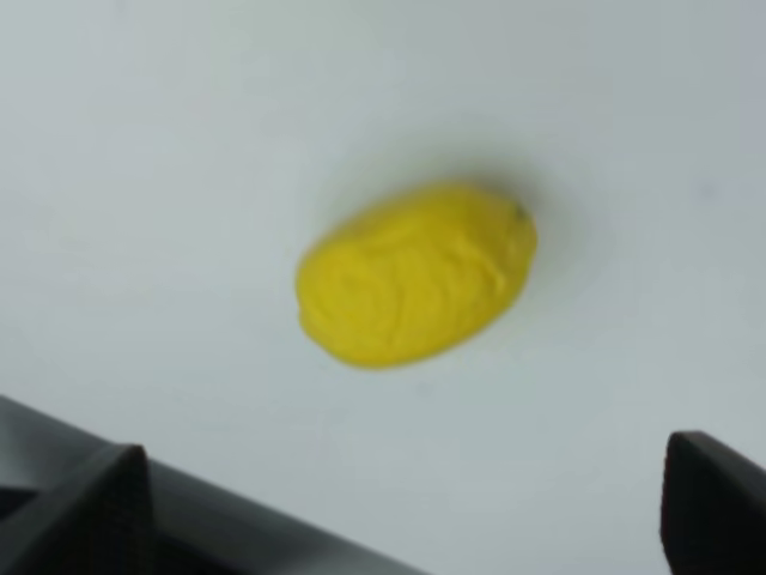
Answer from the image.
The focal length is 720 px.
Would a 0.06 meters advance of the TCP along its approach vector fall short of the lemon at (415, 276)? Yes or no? Yes.
